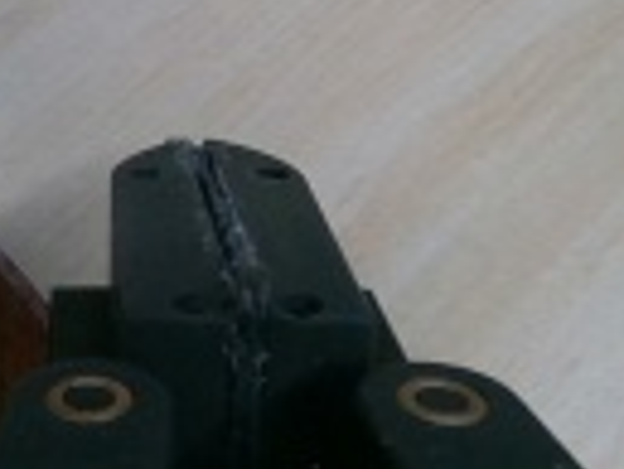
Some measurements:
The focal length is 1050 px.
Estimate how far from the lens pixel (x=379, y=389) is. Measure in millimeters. Roughly 76 millimeters.
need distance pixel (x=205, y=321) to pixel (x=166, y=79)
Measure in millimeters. Roughly 59 millimeters.
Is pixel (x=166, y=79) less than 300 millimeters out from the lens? Yes.
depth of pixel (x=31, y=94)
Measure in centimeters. Somewhere near 12 centimeters.
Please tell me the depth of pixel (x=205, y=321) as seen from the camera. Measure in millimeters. The depth is 78 millimeters.
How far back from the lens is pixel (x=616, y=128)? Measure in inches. 6 inches from the camera.
